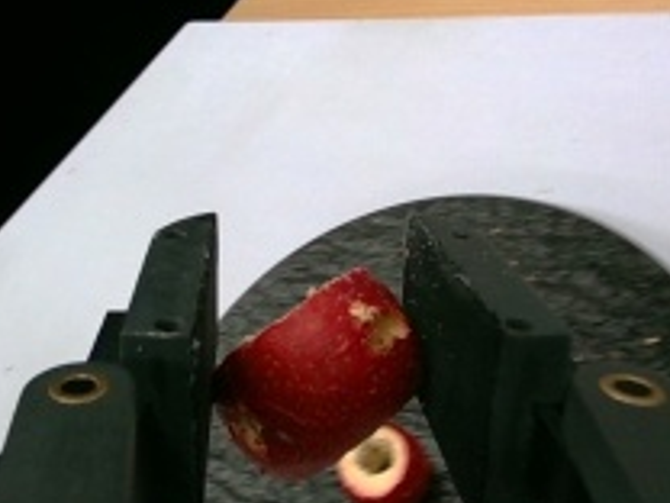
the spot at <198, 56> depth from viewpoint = 559 millimeters
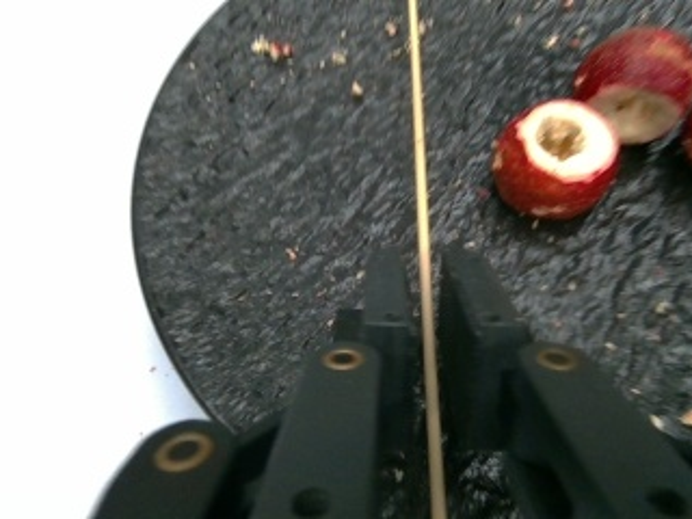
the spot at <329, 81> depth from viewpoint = 151 millimeters
